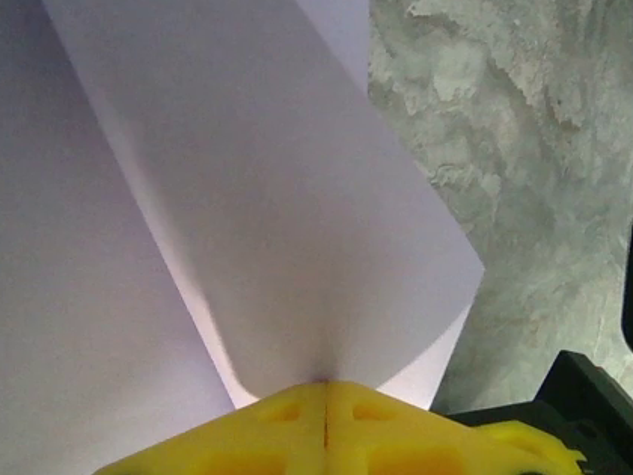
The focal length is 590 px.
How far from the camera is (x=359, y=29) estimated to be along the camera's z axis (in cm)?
11.5

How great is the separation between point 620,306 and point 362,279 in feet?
0.93

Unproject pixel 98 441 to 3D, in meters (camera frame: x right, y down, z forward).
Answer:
(-0.035, 0.033, 0.098)

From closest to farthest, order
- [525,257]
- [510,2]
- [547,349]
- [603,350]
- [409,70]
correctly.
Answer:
[409,70]
[510,2]
[525,257]
[547,349]
[603,350]

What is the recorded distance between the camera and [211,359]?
111 mm

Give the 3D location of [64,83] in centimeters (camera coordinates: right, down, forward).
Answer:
(-3.4, -2.0, 7.7)

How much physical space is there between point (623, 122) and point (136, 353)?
235 mm

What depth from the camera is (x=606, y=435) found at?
0.17 metres

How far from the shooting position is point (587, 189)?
0.787 ft

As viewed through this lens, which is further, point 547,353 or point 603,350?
point 603,350

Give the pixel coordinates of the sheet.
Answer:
(127,131)

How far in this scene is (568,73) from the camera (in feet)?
0.65

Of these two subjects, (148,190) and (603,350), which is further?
(603,350)

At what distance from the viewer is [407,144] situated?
0.455 feet

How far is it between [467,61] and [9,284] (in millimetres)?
117

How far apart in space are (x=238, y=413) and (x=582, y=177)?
0.20m

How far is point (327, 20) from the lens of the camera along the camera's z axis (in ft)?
0.35

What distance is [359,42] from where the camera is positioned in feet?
0.38
